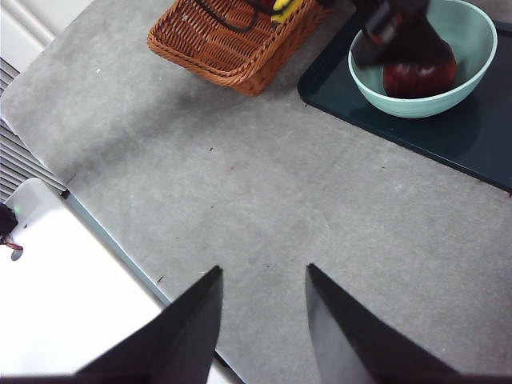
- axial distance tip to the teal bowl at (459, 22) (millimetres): 257
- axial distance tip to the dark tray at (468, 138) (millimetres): 214
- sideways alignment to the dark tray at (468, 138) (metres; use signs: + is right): +0.183
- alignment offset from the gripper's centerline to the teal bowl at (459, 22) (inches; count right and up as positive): +7.0, +3.8
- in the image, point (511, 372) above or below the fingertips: below
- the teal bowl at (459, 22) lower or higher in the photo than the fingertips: higher
